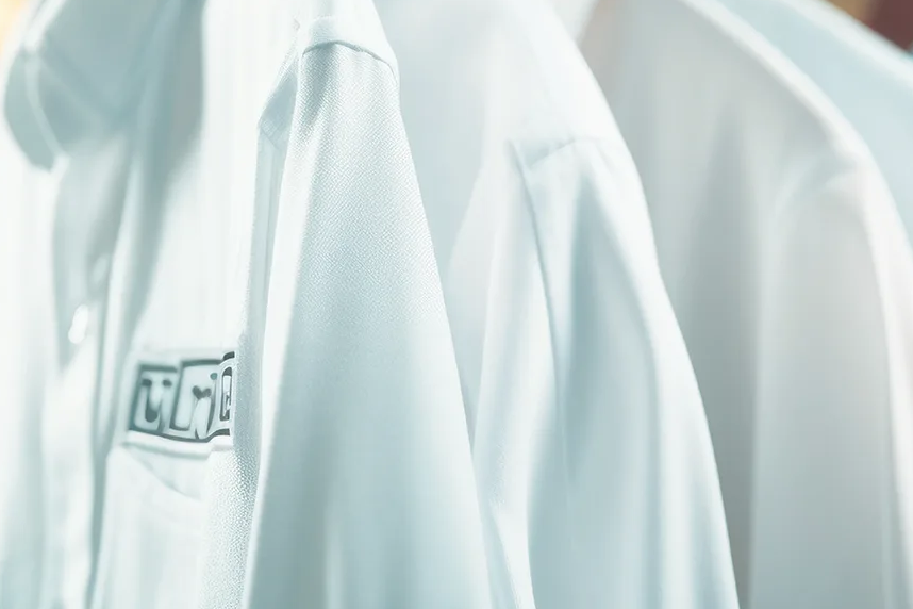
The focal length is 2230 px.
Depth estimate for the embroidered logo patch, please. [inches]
34 in or so.
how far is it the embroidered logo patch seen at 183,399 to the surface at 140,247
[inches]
About 4 in, straight-line.
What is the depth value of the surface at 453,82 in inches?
I'd say 35 in.
